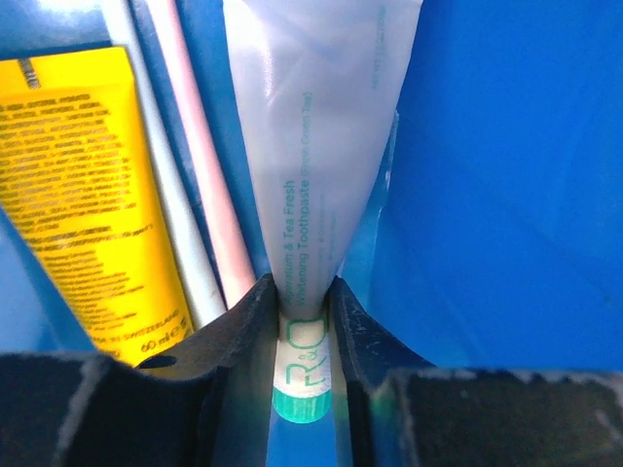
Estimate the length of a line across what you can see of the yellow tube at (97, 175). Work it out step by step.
Physical size ≈ 4.4 cm
Edges: (16, 229), (147, 142)
Size in the image = √((147 - 16)² + (229 - 142)²) = 157 px
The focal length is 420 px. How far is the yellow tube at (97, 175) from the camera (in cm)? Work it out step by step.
Depth = focal length × physical size / size in the image = 420 × 4.4 / 157 = 11.8 cm
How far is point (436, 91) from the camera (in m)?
0.117
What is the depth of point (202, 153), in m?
0.122
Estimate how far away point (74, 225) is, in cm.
11.6
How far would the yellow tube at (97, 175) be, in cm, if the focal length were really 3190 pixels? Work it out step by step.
Depth = focal length × physical size / size in the image = 3190 × 4.4 / 157 = 89.4 cm
